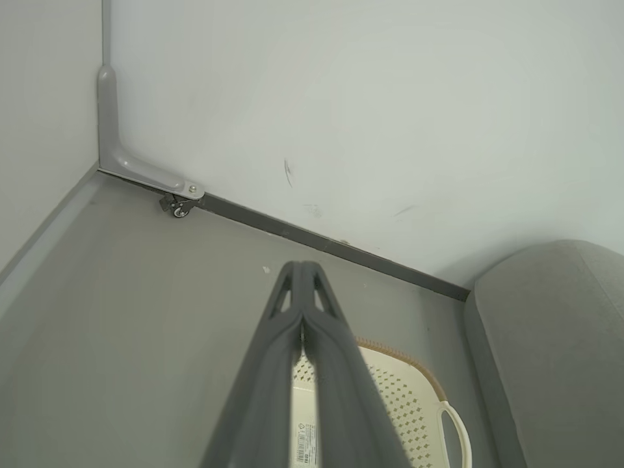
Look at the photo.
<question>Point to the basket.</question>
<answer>column 406, row 397</answer>
